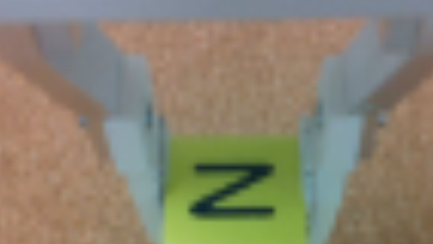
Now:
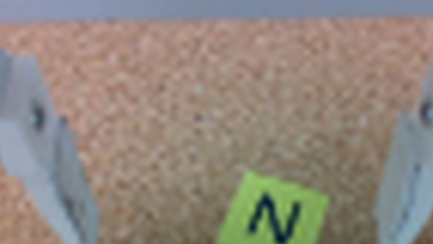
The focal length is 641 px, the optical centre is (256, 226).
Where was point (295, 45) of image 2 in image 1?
[245, 73]
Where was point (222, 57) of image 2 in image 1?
[180, 84]
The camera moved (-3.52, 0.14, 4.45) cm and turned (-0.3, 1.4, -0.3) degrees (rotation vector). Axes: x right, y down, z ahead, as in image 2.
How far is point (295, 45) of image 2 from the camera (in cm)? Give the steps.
In image 1: (245, 73)
Lens distortion: small
With the camera's turn undone = (245, 73) rotated by (0.3, -1.4, 0.3) degrees = (230, 69)
Parallax in x = 230 − 295 = -65 px
Pixels from centre = 230 − 256 = -26 px
Depth = (focal length × move right − pixels from centre × move ahead) / parallax = (641 × (-3.52) − (-26) × 4.45) / (-65) = (-2256.32 − (-115.7)) / (-65) = -2140.62 / (-65) = 32.9 cm
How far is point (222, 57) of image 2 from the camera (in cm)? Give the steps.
In image 1: (180, 84)
Lens distortion: small
With the camera's turn undone = (180, 84) rotated by (0.3, -1.4, 0.3) degrees = (165, 80)
Parallax in x = 165 − 222 = -57 px
Pixels from centre = 165 − 256 = -91 px
Depth = (focal length × move right − pixels from centre × move ahead) / parallax = (641 × (-3.52) − (-91) × 4.45) / (-57) = (-2256.32 − (-404.95)) / (-57) = -1851.37 / (-57) = 32.5 cm
